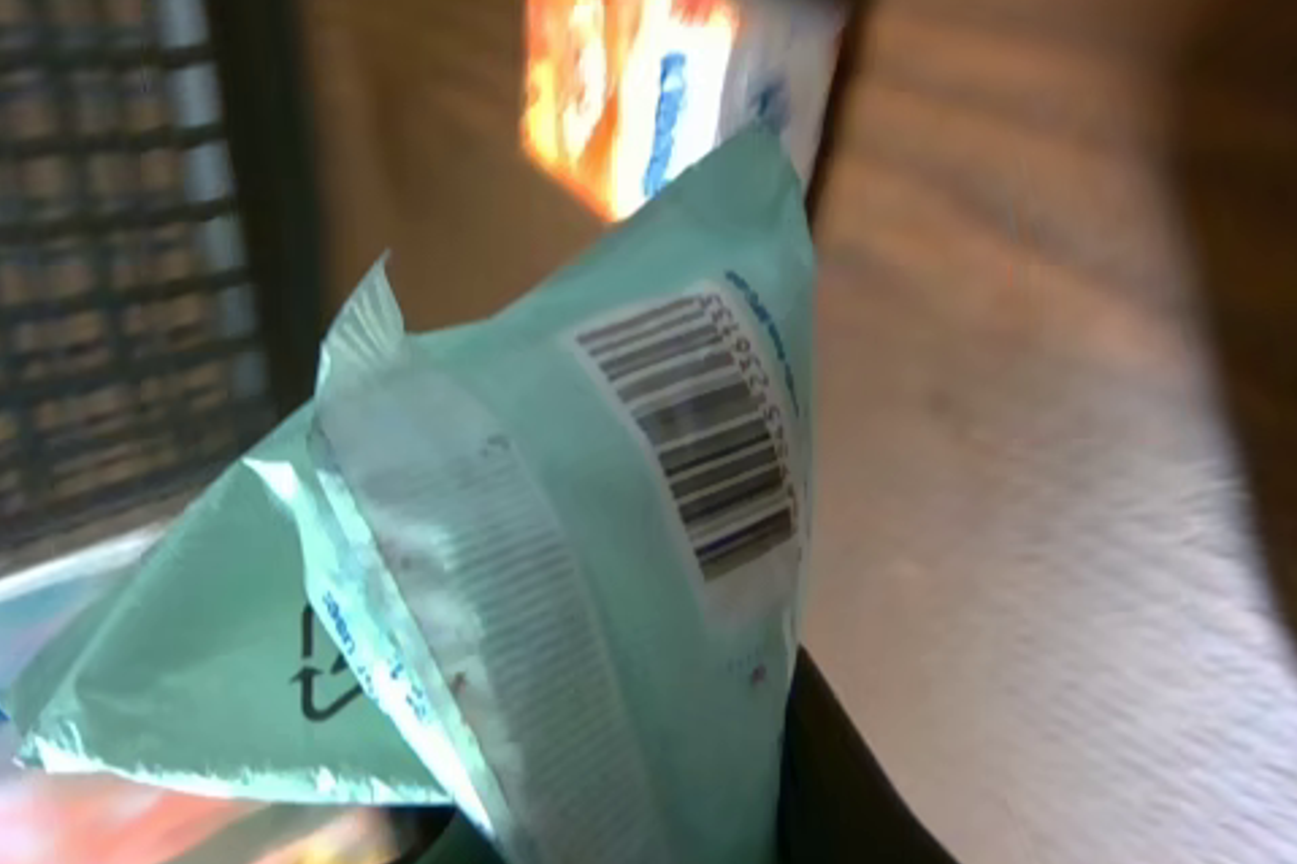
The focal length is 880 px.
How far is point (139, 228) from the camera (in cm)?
40.7
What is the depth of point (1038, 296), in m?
0.131
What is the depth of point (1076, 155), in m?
0.122
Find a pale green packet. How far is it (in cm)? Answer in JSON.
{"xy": [561, 445], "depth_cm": 6.7}
